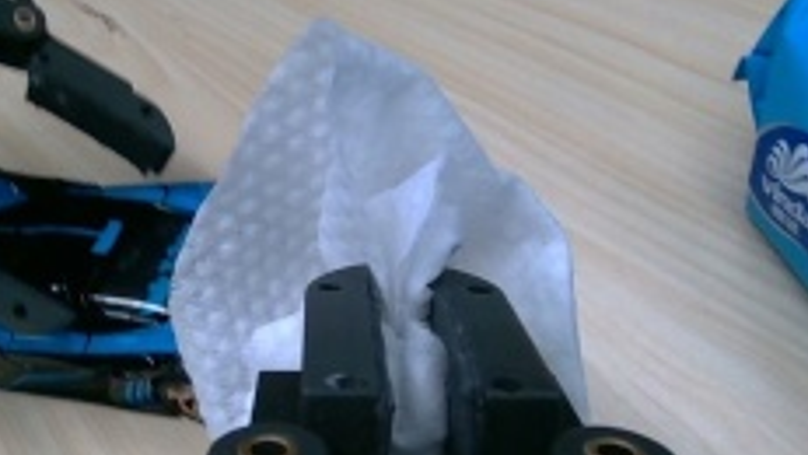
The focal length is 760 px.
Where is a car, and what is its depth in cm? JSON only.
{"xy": [15, 295], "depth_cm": 18.3}
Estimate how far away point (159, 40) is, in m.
0.33
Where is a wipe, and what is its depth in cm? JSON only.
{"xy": [362, 183], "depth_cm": 12.4}
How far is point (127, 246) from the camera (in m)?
0.20
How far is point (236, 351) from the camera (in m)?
0.13
